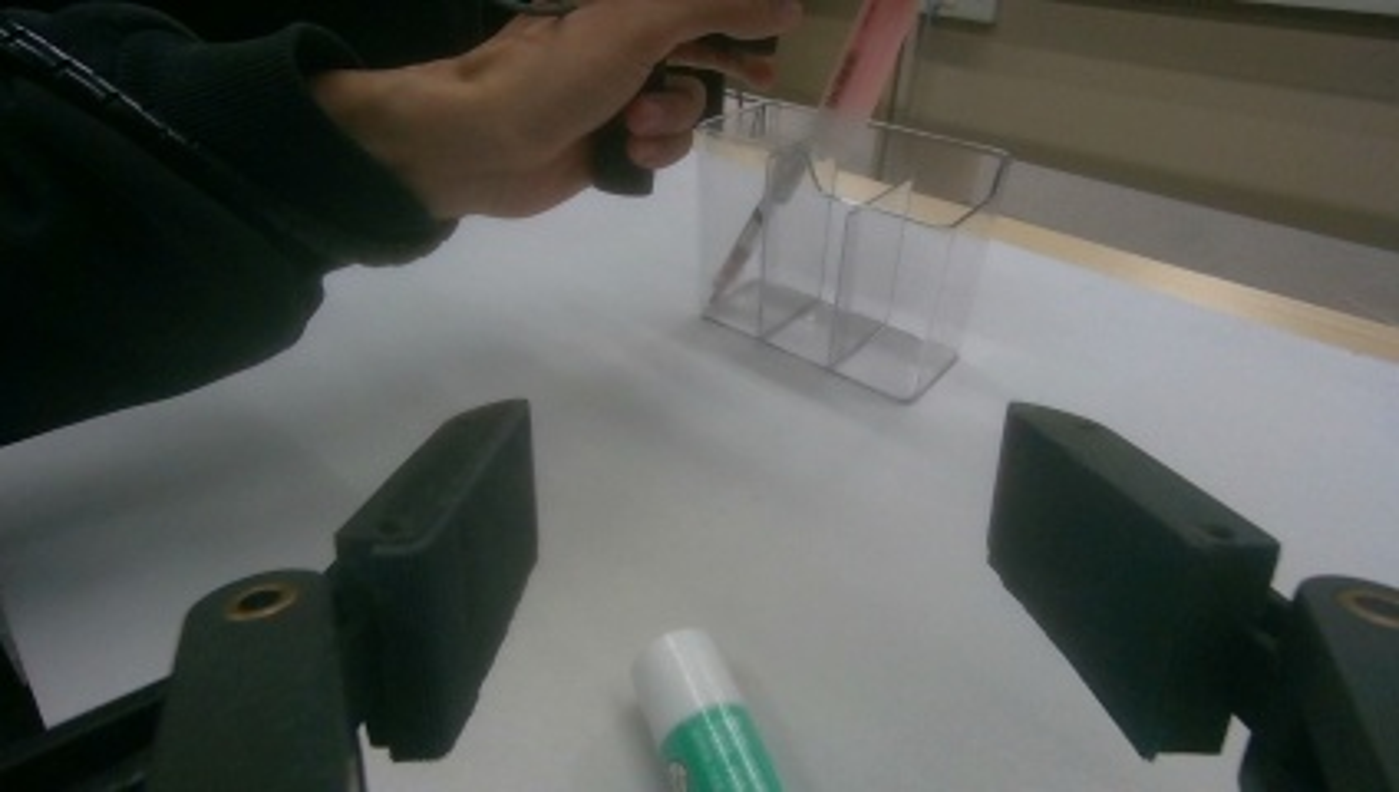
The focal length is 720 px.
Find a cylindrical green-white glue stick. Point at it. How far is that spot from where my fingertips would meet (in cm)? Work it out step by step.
Where the fingertips would meet: at (755, 437), depth ≈ 11.2 cm
Cylindrical green-white glue stick: at (701, 724), depth ≈ 17.8 cm
Ahead = object depth - fingertip depth = 17.8 - 11.2 = 6.6 cm
Right of the fingertips ≈ -0.8 cm
Down from the fingertips ≈ 7.5 cm
Distance = sqrt(ahead^2 + right^2 + down^2) = sqrt(6.6^2 + (-0.8)^2 + 7.5^2) = 10.0 cm
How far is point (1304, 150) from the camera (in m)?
1.32
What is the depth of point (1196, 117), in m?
1.41
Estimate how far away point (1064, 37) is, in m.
1.50
